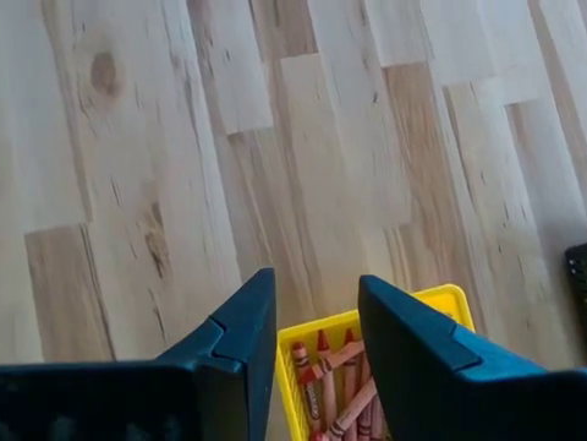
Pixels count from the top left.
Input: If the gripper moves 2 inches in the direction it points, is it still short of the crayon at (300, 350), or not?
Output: Yes.
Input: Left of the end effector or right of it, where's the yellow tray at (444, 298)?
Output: Right.
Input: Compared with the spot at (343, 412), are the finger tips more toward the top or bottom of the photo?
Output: Top.
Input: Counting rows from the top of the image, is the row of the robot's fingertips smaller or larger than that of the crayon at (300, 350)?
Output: Smaller.
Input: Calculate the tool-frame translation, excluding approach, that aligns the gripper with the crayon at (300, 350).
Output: Left by 0.5 centimetres and down by 11.3 centimetres.
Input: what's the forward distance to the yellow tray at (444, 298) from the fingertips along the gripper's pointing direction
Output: 10.3 centimetres.
